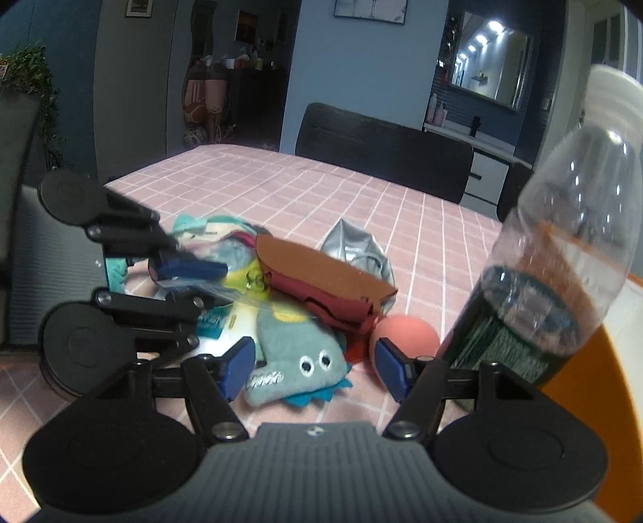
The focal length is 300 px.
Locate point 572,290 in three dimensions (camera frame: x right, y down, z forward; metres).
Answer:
(0.090, 0.007, 0.079)

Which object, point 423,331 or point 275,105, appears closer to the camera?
point 423,331

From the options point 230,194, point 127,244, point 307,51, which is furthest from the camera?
point 307,51

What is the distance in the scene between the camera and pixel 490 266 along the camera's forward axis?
115mm

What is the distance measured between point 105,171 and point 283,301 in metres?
2.437

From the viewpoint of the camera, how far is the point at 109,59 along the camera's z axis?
1335mm

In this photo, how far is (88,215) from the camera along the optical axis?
122 millimetres

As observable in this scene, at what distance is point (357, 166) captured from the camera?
2.157 feet

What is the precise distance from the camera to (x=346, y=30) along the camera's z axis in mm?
1438

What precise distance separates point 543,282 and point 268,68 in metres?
3.729

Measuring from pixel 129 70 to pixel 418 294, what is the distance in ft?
8.365

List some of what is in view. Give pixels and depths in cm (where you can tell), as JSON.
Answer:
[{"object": "pink ball", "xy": [406, 334], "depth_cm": 18.8}, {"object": "clear plastic bottle", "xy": [563, 262]}, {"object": "bag", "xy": [241, 292], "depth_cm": 20.9}, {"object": "teal plush monster", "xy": [297, 354], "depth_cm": 17.8}]

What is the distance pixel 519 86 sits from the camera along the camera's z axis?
1.644 m

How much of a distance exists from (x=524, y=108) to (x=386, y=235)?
2364mm

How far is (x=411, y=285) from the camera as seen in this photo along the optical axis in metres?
0.314

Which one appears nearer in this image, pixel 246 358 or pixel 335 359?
pixel 246 358

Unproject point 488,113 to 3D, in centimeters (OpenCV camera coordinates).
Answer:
(133.1, -124.6, 186.8)

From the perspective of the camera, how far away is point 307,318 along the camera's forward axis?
0.192 meters
